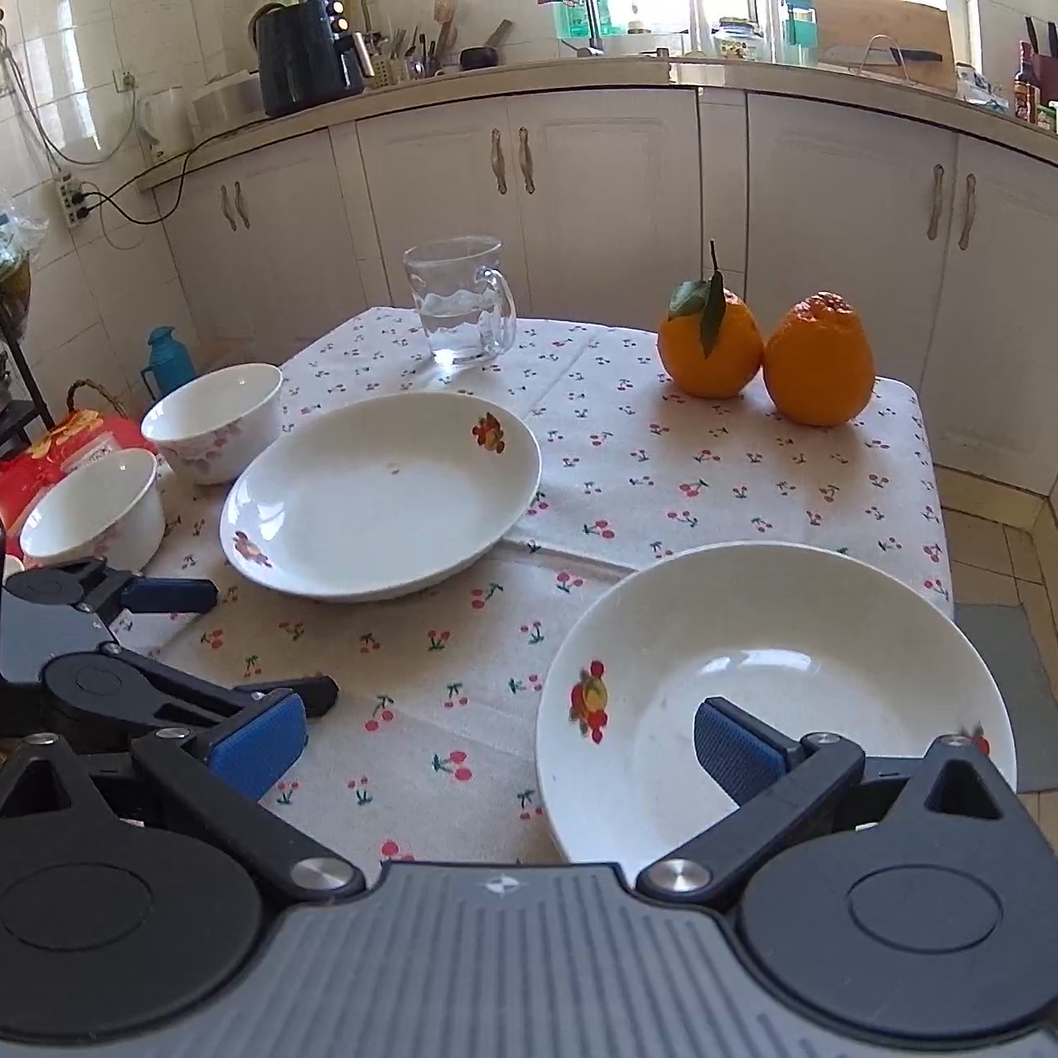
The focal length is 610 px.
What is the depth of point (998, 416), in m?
0.876
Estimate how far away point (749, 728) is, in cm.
10.9
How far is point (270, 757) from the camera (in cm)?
11.1
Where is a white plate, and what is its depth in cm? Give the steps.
Position in the image: (380, 497)
Opposite edges: (223, 545), (539, 451)
Size in the image = √((539 - 223)² + (545 - 451)²) = 330 px
True size ≈ 18.0 cm
Distance from the camera = focal length · true size / size in the image = 610 · 18.0 / 330 = 33.3 cm
